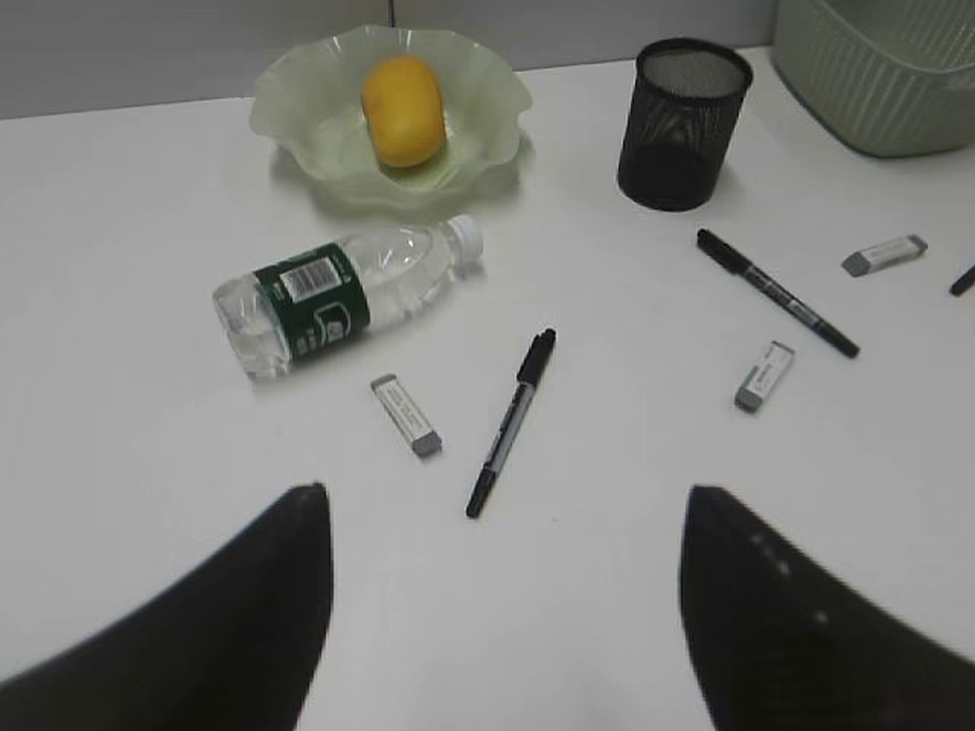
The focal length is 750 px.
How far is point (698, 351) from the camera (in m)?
0.49
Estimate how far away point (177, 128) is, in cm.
63.4
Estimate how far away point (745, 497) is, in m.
0.42
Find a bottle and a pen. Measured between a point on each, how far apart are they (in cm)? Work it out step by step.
Bottle: at (299, 305), depth ≈ 43.8 cm
Pen: at (529, 373), depth ≈ 46.2 cm
Difference across the image ≈ 14.2 cm
Depth difference = 46.2 - 43.8 = 2.4 cm
Distance = √(difference across the image² + depth difference²) = √(14.2² + 2.4²) = 14.4 cm
